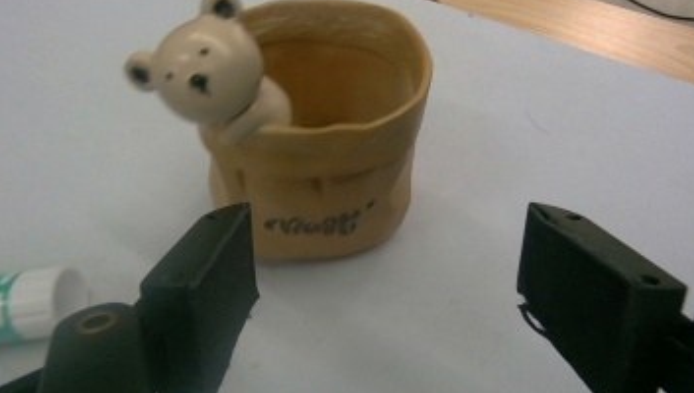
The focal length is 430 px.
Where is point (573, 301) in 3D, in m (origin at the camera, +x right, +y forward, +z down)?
(0.043, 0.080, 0.020)

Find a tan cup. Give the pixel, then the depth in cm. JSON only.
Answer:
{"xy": [327, 160], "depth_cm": 12.6}

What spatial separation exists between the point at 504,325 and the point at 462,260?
0.100ft

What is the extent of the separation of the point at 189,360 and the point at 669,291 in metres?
0.077

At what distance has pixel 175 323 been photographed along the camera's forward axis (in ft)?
0.223

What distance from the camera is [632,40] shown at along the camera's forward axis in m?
0.295

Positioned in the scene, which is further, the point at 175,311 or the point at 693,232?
the point at 693,232

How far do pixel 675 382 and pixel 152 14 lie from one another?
1.055 ft

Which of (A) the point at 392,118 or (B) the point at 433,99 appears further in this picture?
(B) the point at 433,99

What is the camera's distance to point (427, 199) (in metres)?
0.198

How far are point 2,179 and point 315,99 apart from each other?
0.522 feet

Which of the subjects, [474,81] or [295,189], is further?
[474,81]

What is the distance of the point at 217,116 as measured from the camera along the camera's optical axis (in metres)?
0.113

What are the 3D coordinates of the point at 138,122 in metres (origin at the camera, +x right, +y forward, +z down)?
(-0.111, 0.228, -0.039)

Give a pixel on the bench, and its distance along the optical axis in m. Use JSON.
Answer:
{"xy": [543, 140], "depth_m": 0.218}

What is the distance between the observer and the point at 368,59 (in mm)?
164

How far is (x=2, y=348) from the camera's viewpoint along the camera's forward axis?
160 mm

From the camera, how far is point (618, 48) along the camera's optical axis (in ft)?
0.947

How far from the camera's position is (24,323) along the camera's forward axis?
0.146 meters
